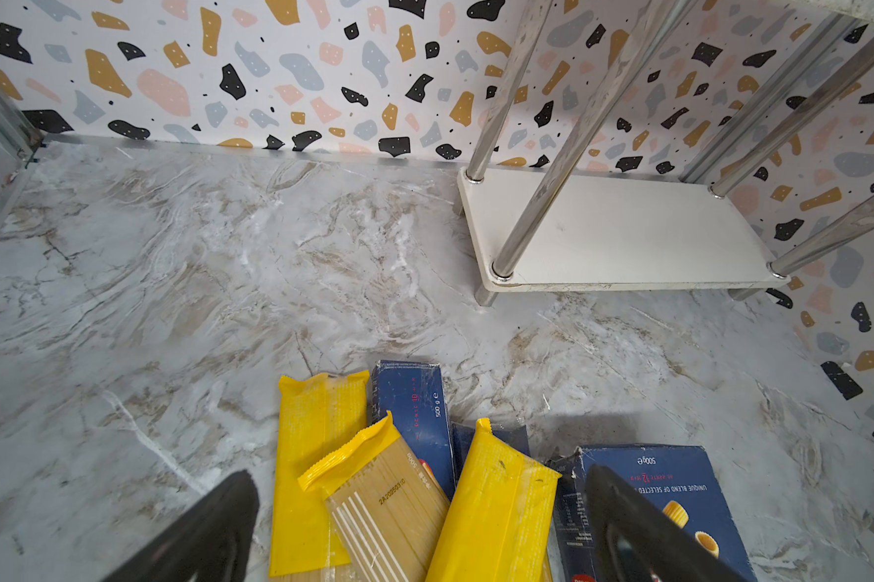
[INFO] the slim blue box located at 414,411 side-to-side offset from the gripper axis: left 0.8 centimeters
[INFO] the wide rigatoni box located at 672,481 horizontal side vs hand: right
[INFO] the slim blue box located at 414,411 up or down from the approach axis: down
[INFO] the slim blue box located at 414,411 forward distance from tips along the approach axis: 18.6 centimeters
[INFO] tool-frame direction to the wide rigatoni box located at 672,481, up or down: down
